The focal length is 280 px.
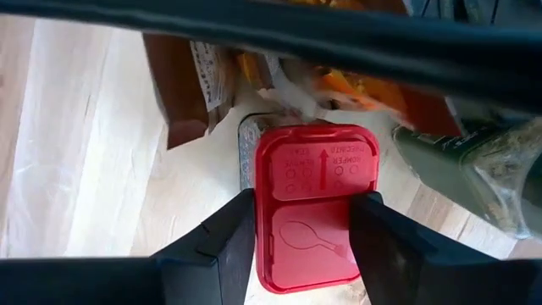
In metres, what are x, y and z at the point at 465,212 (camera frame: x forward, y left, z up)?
(0.192, -0.134, -0.041)

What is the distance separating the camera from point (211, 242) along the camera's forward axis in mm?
64

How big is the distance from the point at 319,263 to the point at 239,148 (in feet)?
0.33

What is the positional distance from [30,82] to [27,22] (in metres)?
0.04

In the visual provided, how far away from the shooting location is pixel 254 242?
0.320 feet

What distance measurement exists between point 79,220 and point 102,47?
12.1 cm

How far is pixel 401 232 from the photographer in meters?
0.07

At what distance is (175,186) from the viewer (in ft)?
0.61

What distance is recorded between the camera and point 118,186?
0.19 m

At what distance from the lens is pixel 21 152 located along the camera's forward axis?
0.595 feet

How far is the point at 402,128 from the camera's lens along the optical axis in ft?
0.56

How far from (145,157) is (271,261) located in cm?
12.6

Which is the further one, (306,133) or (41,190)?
(41,190)

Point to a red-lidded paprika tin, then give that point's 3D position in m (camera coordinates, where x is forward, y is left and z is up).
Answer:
(315, 207), at (0.094, -0.014, -0.019)

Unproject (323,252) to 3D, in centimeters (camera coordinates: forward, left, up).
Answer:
(9.9, -1.7, -3.6)

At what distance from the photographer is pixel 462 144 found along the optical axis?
0.12 meters

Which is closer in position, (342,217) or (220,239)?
(220,239)

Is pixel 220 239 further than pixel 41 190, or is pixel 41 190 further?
pixel 41 190
